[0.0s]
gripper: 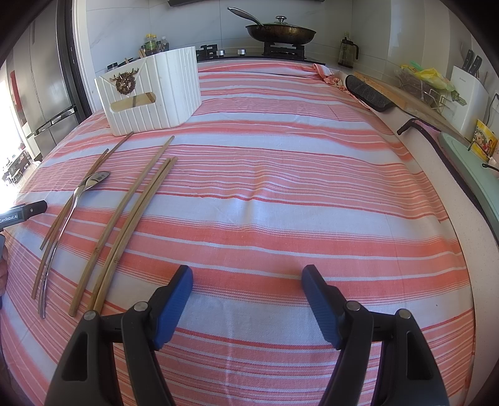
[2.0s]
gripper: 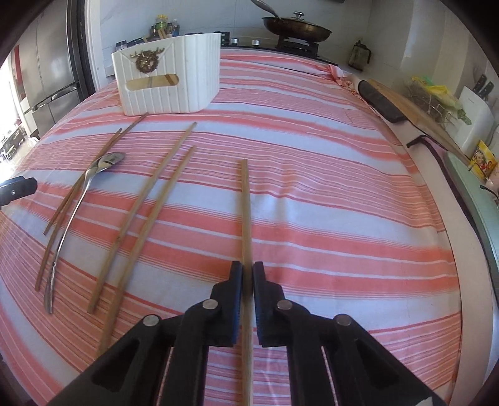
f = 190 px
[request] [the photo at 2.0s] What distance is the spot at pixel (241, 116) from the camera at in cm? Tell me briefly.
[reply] I'd say 24.6 cm.
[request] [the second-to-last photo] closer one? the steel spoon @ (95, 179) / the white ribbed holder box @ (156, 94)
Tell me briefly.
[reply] The steel spoon sits closer.
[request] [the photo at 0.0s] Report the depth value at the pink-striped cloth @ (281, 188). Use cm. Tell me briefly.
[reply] Close to 16.7 cm.
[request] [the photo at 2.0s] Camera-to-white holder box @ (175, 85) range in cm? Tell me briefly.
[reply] The white holder box @ (175, 85) sits about 20.9 cm away.
